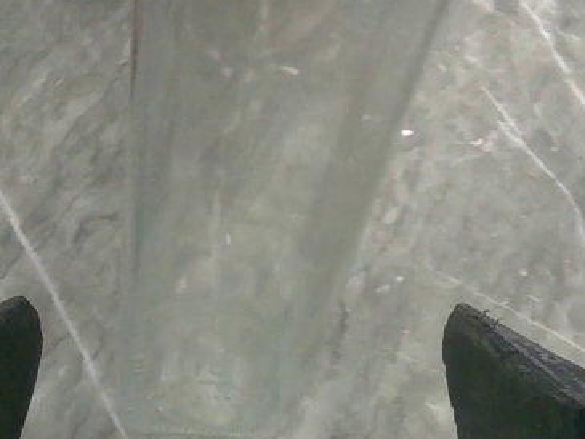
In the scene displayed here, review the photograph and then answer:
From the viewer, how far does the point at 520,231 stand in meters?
0.323

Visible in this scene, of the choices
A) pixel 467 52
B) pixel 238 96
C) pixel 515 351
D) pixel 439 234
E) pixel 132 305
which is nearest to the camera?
pixel 515 351

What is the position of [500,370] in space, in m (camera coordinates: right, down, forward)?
(0.035, 0.025, 0.117)

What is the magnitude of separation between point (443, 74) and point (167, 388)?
21.2cm

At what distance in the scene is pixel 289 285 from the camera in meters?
0.303

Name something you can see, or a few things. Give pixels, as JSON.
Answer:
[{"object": "clear wine bottle", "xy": [281, 88]}]

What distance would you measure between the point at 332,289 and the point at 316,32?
0.473 ft

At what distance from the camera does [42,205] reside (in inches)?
12.29

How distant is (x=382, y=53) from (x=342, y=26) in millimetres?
26

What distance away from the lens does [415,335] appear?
295mm

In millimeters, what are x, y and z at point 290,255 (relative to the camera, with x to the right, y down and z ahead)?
(-1, 16, 310)

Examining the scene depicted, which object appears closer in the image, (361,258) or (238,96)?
(361,258)

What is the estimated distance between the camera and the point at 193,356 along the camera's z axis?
28.4 centimetres

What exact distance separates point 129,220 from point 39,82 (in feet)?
0.306

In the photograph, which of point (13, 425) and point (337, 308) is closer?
point (13, 425)

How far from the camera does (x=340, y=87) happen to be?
355 mm

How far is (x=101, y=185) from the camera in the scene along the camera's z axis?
1.049ft

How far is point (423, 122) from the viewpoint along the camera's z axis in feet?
1.144
